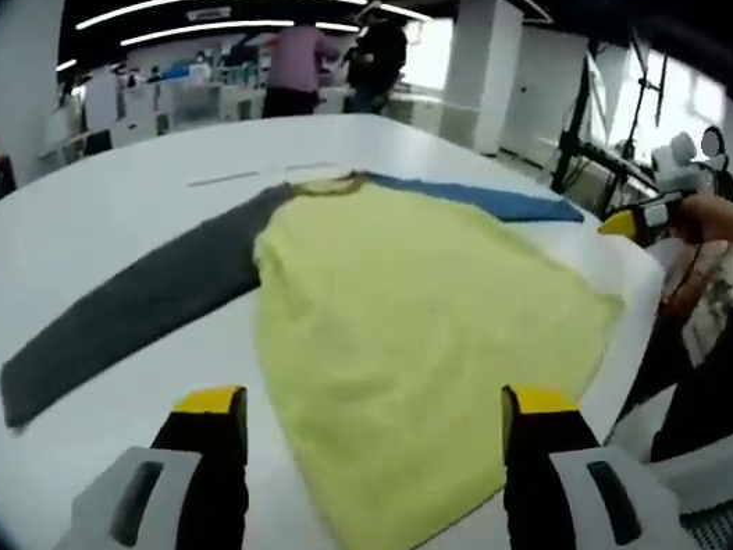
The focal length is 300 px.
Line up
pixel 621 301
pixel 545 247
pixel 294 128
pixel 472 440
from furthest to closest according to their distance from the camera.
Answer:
1. pixel 294 128
2. pixel 545 247
3. pixel 621 301
4. pixel 472 440

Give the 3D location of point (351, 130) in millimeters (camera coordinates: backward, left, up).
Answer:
(-812, 48, 433)

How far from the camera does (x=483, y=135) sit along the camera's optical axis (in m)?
3.751

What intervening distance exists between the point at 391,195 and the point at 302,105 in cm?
177.8

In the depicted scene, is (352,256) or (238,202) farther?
(238,202)

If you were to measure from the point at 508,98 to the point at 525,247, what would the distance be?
4.633m

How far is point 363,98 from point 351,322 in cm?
235.3

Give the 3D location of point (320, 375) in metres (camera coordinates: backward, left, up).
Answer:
(-0.183, 0.030, -0.065)

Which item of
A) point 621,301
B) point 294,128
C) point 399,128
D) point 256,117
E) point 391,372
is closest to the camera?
point 391,372

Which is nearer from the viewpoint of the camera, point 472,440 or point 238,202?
point 472,440

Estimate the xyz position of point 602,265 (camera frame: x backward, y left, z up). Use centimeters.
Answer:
(-33.7, -35.2, 1.1)

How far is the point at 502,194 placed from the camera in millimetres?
492

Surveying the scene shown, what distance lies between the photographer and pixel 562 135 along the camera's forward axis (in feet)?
2.149

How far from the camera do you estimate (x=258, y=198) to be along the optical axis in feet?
1.242

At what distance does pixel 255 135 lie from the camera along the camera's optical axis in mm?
696

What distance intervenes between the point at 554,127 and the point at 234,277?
197.70 inches

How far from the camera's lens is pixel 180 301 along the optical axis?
8.67 inches

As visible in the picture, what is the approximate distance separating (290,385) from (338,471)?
6.4 cm

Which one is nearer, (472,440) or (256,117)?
(472,440)

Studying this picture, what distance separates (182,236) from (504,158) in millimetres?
4834

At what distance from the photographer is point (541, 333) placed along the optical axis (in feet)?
0.740

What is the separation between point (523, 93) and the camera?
3705 mm

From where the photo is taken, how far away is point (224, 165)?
492 millimetres
